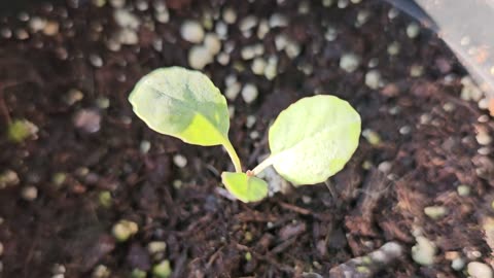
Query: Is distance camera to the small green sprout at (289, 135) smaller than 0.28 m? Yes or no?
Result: yes
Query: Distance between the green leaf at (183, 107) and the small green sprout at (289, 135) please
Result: 0.018 m
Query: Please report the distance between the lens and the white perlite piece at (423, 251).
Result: 0.178 m
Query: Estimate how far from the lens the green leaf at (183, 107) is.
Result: 0.149 m
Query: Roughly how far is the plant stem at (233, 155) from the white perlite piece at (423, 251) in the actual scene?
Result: 0.042 m
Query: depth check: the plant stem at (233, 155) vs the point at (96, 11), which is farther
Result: the point at (96, 11)
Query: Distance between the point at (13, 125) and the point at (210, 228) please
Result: 0.040 m
